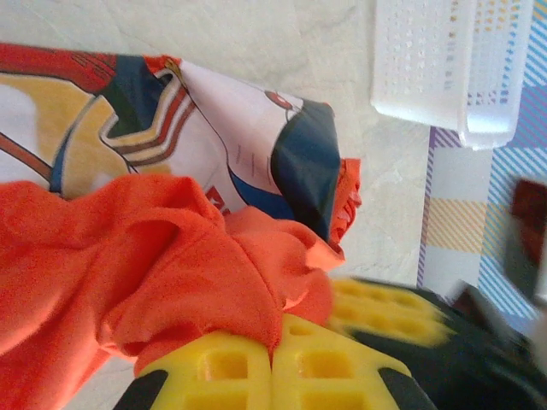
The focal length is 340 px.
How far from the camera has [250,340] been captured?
2.93 inches

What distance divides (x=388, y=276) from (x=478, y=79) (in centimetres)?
30.4

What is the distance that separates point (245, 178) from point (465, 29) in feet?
0.72

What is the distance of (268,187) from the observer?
0.20 m

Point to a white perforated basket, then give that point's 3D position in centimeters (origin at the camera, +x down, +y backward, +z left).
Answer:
[444,60], at (-12.5, -28.5, -15.1)

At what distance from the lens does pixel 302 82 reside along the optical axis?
28.6cm

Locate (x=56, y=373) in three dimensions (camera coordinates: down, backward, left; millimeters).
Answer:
(62, -122, 78)

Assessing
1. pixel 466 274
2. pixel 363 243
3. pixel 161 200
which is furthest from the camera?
pixel 466 274

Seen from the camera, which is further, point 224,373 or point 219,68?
point 219,68

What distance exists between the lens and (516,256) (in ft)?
0.44

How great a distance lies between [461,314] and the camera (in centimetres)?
14.3

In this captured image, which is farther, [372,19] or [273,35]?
[372,19]

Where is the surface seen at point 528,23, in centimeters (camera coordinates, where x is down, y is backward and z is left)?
(-23.4, -42.7, -33.3)

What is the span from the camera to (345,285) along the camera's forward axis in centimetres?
14.7

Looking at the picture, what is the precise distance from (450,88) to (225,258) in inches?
10.98

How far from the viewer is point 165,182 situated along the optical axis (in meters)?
0.13

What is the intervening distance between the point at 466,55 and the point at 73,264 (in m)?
0.31

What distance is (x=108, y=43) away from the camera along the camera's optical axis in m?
0.17
